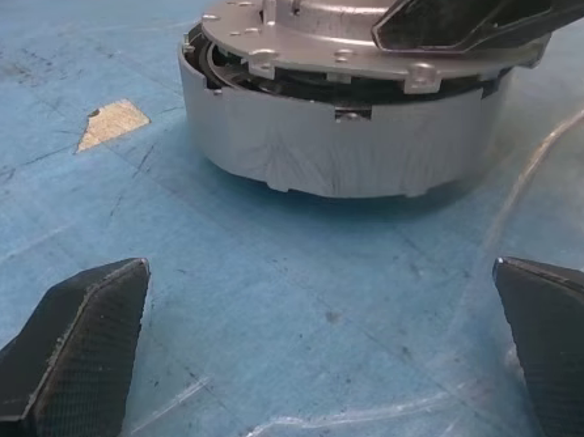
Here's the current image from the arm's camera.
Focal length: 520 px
Query: How far from the small tan scrap at (113, 123) is point (436, 134)? Use m.
Result: 0.115 metres
Query: How far from point (447, 253) is point (477, 134)? Use m.
Result: 0.030 metres
Query: How far from point (41, 274) is point (51, 135)? Use m.
Result: 0.071 metres
